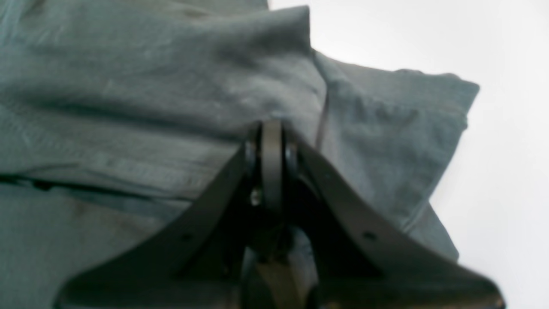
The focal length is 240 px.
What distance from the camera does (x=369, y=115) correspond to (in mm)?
141

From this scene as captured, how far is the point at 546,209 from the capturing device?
0.167 m

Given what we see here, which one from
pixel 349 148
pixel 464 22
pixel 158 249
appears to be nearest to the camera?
pixel 158 249

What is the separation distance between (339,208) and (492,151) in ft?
0.565

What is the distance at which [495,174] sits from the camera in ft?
0.535

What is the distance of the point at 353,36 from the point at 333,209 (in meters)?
0.139

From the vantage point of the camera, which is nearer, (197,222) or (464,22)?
(197,222)

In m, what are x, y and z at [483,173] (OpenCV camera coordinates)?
(0.144, 0.013, 0.161)

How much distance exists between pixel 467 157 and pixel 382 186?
0.258ft

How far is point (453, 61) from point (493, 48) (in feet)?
0.167

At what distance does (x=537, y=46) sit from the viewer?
20.9cm

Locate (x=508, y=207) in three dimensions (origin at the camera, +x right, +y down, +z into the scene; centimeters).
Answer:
(16.1, 3.6, 15.9)

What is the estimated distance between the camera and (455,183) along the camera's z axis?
153 millimetres

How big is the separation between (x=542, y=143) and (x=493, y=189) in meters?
0.074

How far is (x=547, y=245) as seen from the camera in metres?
0.160

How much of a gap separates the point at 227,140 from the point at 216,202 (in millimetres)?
61

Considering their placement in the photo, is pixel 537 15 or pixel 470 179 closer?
pixel 470 179

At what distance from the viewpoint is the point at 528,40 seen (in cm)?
20.7

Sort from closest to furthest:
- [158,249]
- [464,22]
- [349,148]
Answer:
[158,249] < [349,148] < [464,22]

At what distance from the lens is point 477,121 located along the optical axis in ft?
0.559

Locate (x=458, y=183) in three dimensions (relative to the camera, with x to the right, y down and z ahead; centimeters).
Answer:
(12.0, 1.9, 15.4)

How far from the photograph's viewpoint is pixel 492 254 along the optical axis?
14.8 centimetres
